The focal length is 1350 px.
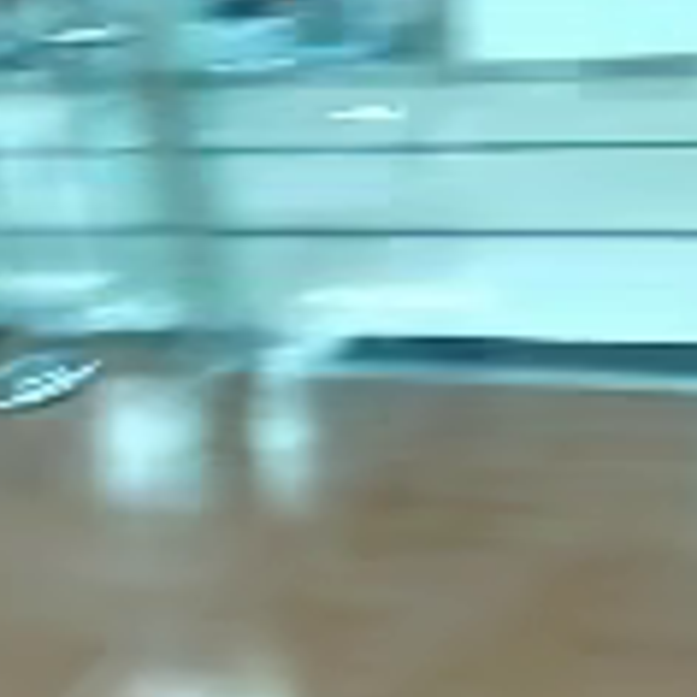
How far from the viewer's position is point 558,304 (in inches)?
54.17

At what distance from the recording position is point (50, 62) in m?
1.388

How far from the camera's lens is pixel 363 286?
1421 mm

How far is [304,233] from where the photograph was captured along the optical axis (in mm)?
1409

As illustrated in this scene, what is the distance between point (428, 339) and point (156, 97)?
0.365 meters

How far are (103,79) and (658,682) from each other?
80.4cm

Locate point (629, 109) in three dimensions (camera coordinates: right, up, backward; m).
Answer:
(0.241, 0.204, -1.254)

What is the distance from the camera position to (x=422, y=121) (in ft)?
4.309

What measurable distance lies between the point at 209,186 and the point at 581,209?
14.63 inches

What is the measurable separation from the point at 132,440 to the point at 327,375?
216 mm

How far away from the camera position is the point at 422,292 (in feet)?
4.619

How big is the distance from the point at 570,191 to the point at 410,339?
0.224m

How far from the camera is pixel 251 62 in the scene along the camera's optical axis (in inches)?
52.38

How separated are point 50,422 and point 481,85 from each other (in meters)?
0.519

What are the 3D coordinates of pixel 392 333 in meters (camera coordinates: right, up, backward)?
(0.045, 0.014, -1.441)

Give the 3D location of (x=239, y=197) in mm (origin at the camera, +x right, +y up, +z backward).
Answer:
(-112, 153, -1411)

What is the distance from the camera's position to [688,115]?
1.242 m

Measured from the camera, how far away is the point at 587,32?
1.220m
